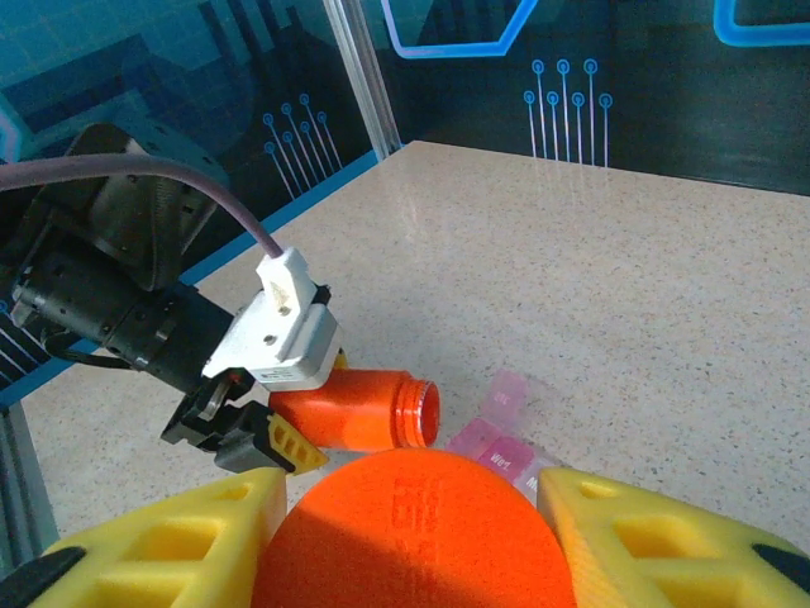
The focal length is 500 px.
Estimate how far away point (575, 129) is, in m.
0.639
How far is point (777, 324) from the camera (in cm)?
38.8
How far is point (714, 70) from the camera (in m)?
0.487
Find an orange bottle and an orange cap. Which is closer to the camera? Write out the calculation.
Orange bottle: pixel (367, 411), depth ≈ 29.3 cm
Orange cap: pixel (406, 528), depth ≈ 7.8 cm
Depths: 7.8 < 29.3
Answer: orange cap
